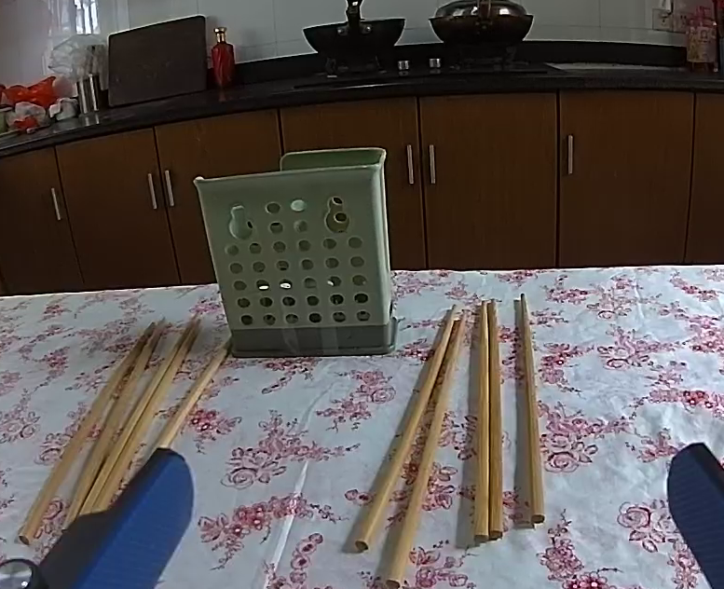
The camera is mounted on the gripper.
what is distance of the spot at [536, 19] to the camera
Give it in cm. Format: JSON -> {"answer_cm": 181}
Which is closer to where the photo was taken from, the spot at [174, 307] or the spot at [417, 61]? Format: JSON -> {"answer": "spot at [174, 307]"}
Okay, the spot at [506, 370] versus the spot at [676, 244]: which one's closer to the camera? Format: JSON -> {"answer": "spot at [506, 370]"}
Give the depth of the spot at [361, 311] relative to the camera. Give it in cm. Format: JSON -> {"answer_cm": 42}
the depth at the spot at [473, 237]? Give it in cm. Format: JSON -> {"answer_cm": 158}
